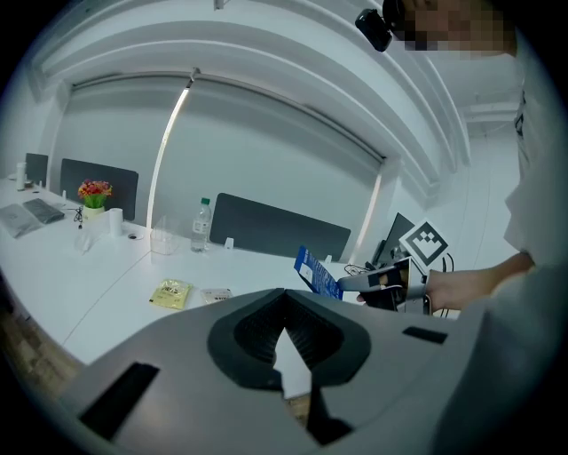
Is the point at (327, 185) set back farther from the camera than the point at (247, 283)? -> Yep.
Pick the nearer of the point at (321, 273) and the point at (198, 263). -> The point at (321, 273).
Measure the straight-line distance from the point at (321, 273) to the point at (360, 227). -> 120.6 cm.
From where this photo was taken, how far away is the point at (370, 209)? -> 117.3 cm.
I need the actual distance from the point at (198, 263) to the point at (370, 209), not the on-screen one. -> 140.3 cm.
Checking: how far is the point at (327, 185) from the point at (247, 283)? -> 89.5 cm.
Out of the point at (319, 253) and the point at (360, 227), which is closer in? -> The point at (319, 253).
